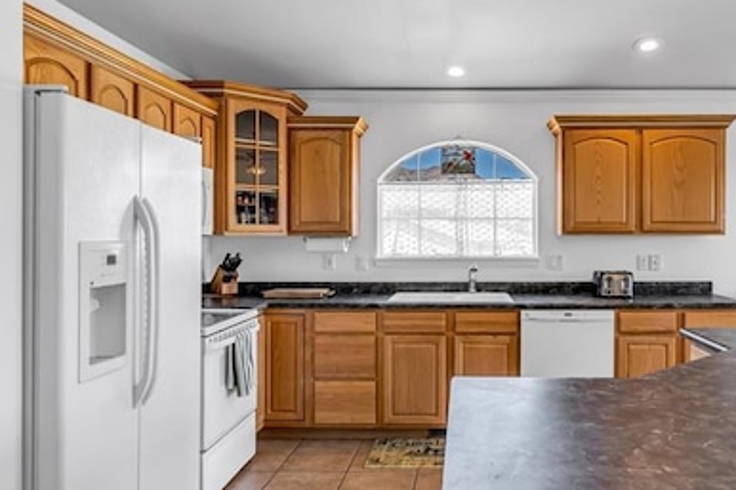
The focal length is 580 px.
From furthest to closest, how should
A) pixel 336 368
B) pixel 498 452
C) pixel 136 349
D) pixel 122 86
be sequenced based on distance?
1. pixel 336 368
2. pixel 122 86
3. pixel 136 349
4. pixel 498 452

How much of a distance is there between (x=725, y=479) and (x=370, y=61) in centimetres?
353

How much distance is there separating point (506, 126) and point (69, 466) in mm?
3449

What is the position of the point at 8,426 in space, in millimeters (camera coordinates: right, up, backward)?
(-942, -482, -1746)

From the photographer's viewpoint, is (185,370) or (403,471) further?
(403,471)

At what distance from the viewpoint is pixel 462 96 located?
430 cm

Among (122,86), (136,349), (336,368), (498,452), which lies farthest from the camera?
(336,368)

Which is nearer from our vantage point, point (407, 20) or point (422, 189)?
point (407, 20)

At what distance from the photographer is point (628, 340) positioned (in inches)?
141

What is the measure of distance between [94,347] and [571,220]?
9.95ft

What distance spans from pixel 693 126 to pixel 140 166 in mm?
3478

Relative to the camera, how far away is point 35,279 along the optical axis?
1798 mm

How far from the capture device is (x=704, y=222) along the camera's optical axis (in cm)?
376

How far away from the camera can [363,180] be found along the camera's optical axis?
175 inches

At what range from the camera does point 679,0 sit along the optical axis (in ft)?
10.0

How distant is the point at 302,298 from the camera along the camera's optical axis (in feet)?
13.4

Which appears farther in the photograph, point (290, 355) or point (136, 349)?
point (290, 355)

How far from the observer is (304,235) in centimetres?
433

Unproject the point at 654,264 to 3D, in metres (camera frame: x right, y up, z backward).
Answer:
(2.14, -0.14, -4.08)

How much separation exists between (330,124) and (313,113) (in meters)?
0.42

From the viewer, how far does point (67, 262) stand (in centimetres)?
180

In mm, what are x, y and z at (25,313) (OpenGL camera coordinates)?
(-932, -188, -1798)

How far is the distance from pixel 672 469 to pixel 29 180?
5.82 ft
